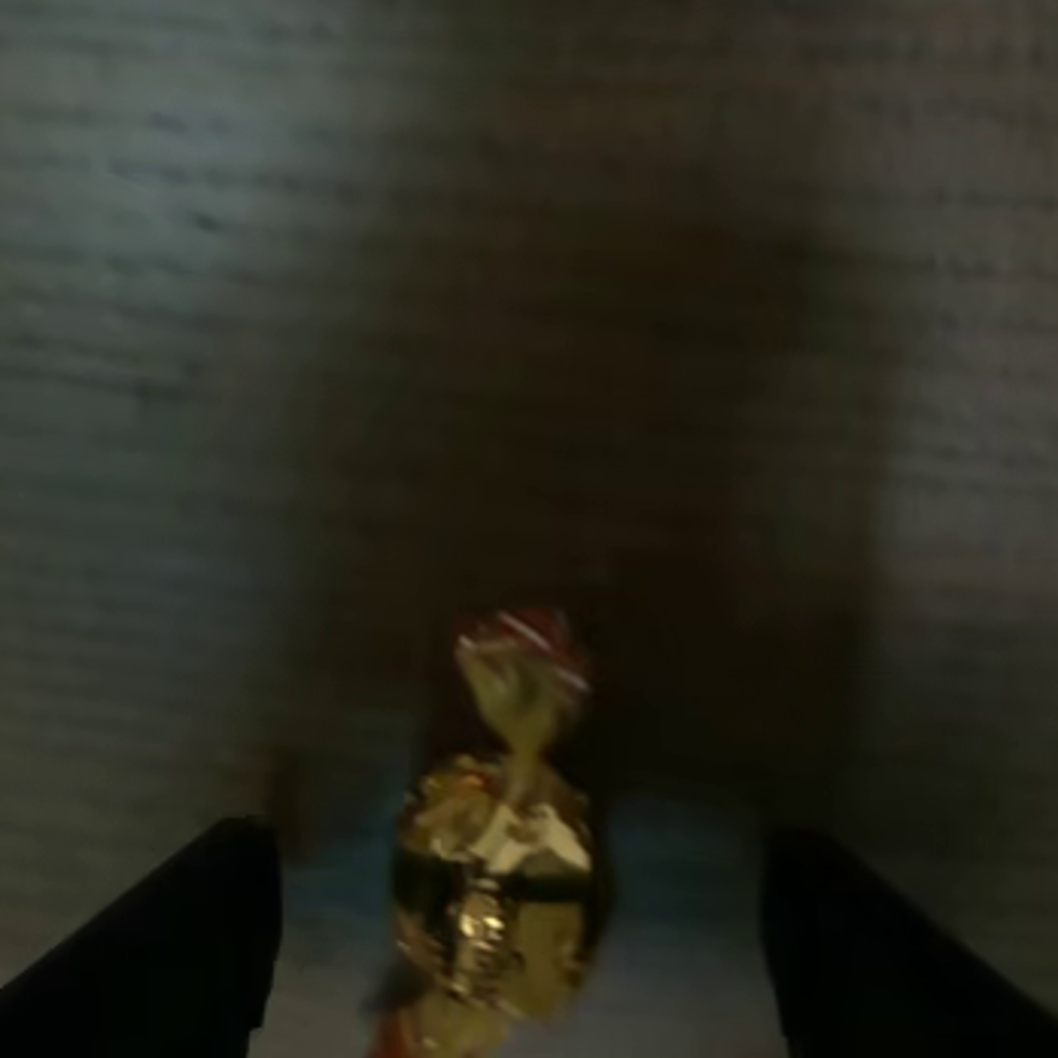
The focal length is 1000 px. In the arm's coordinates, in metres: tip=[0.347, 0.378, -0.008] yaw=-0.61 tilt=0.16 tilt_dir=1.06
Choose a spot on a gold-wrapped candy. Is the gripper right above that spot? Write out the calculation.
Gold-wrapped candy: pixel (490, 855)
Going straight down, the gripper lands at: (535, 825)
Offset right in the picture ≈ -0.003 m
Offset up in the picture ≈ 0.008 m, after correcting for the viewing angle (in raw pixels, the point is below the landing spot)
Picture right, in the arm's axes = (cos(yaw), sin(yaw)) = (cos(-0.61), sin(-0.61)) = (0.820, -0.573)
Picture up, in the arm's axes = (-sin(yaw), cos(yaw)) = (0.573, 0.820)
Move = offset right · picture right + offset up · picture up = -0.003 · (0.820, -0.573) + 0.008 · (0.573, 0.820) = (0.002, 0.008) m
New position = tip + move = (0.347, 0.378) + (0.002, 0.008) = (0.349, 0.386) m
Length of the move = √(0.002² + 0.008²) = 0.008 m
Lined up (within 0.02 m)? 0.008 < 0.02, so yes
